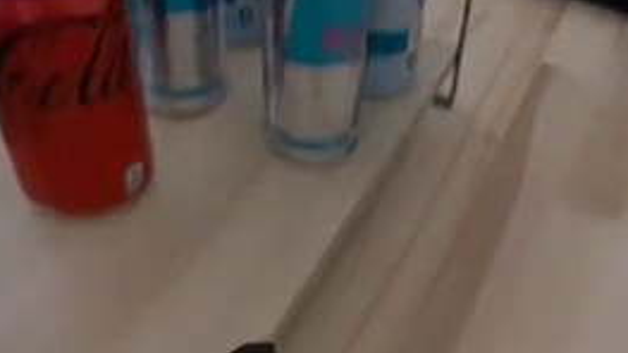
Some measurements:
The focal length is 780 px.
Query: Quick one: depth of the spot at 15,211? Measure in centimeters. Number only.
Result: 40.9
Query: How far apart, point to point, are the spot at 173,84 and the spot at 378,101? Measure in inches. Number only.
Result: 4.7
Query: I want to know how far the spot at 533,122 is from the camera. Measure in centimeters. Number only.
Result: 54.7
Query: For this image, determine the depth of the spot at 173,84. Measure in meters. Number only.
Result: 0.457
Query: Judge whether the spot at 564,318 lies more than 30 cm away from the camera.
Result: yes
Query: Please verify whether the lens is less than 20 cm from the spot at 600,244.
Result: no
